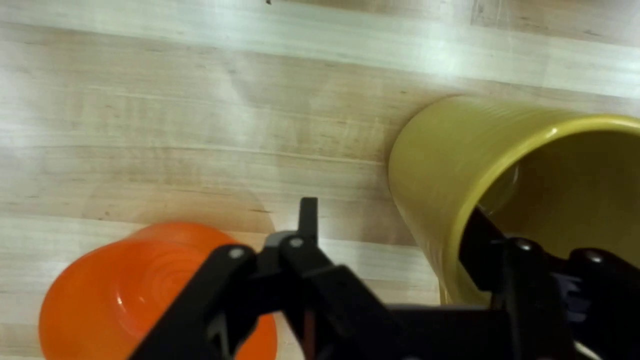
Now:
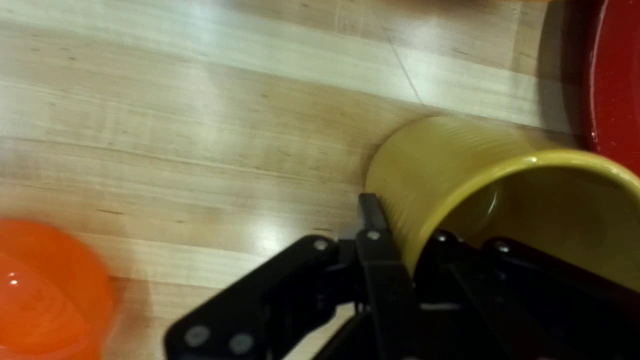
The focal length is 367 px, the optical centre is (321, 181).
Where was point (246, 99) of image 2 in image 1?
[386, 97]
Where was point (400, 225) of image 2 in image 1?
on the gripper
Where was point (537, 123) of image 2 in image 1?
out of view
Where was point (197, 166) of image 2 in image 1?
[340, 163]
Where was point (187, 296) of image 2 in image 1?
hidden
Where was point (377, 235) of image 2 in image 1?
on the gripper
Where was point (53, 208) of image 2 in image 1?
[211, 210]
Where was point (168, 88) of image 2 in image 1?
[316, 92]
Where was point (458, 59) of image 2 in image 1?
[591, 41]
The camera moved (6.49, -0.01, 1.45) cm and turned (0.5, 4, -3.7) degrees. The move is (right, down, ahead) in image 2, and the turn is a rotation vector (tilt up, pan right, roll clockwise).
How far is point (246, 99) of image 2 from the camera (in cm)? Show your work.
In image 1: (386, 97)
Lens distortion: small
Without the rotation = (386, 97) rotated by (-0.5, -4, 3.7) degrees = (365, 105)
Shift in x = 365 - 246 = 119 px
Pixels from centre = 365 - 321 = 44 px
Depth = (focal length * move right - pixels from centre * move ahead) / shift = (367 * 6.49 - 44 * 1.45) / 119 = (2381.83 - 63.8) / 119 = 2318.03 / 119 = 19.5 cm
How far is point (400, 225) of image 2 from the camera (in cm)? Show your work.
In image 1: it moves with the camera, so can't triangulate
Depth by eye ≈ 13.2 cm
